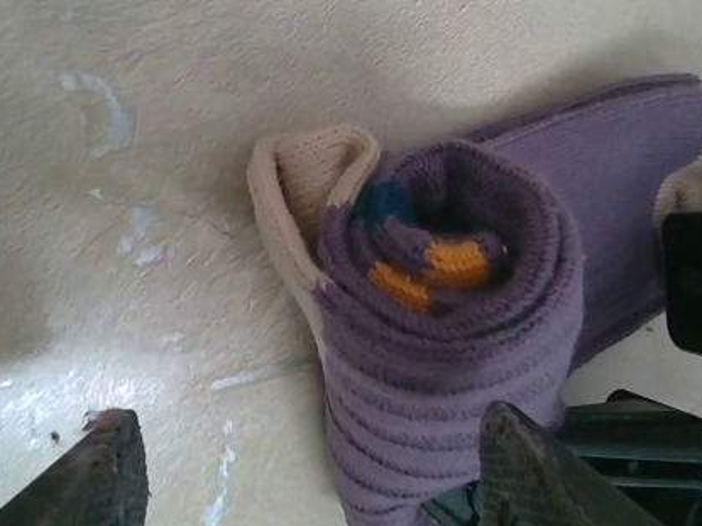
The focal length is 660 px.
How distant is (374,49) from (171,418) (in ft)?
0.276

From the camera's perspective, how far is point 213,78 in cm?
11.2

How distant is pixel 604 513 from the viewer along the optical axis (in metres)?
0.069

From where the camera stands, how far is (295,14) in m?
0.119

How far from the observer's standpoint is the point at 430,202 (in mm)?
130

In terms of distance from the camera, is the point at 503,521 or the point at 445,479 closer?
the point at 503,521

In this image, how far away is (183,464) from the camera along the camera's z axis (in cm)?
13.4

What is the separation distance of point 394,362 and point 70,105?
0.068m

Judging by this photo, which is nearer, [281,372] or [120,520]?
[120,520]

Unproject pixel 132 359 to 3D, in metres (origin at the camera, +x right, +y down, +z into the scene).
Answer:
(-0.040, 0.018, 0.119)

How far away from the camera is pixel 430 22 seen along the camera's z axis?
0.461 feet

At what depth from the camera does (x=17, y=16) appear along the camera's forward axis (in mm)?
89

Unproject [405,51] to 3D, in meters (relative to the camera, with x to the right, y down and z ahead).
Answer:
(0.011, -0.045, 0.138)

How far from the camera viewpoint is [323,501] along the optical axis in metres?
0.166

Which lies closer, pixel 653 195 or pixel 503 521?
pixel 503 521

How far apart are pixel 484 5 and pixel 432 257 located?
0.224ft

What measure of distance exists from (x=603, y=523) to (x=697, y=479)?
10.6 cm
